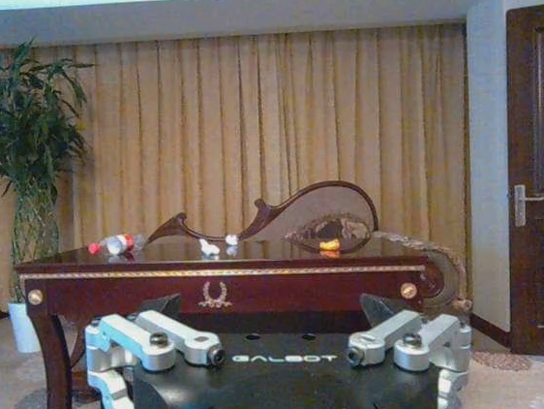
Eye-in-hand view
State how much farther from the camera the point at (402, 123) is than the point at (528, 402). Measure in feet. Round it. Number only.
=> 5
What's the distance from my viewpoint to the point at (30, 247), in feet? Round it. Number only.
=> 9
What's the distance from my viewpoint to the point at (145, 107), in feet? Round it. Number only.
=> 11
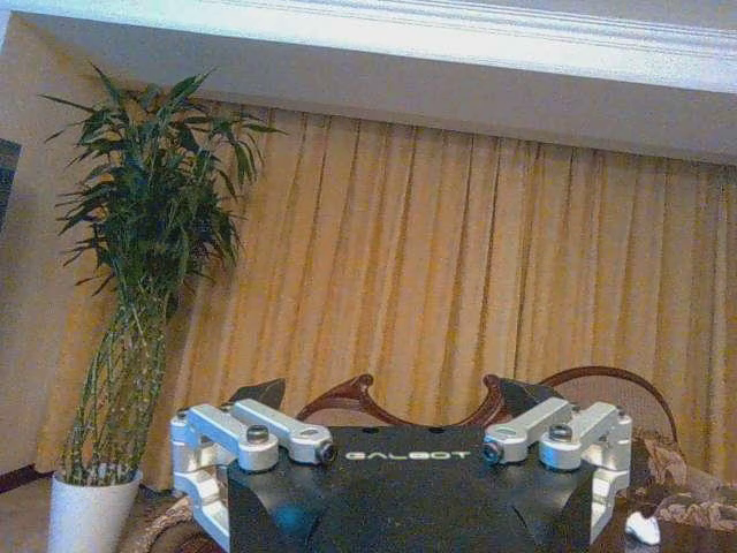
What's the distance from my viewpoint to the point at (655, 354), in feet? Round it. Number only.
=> 8
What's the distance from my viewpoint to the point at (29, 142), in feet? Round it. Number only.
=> 7
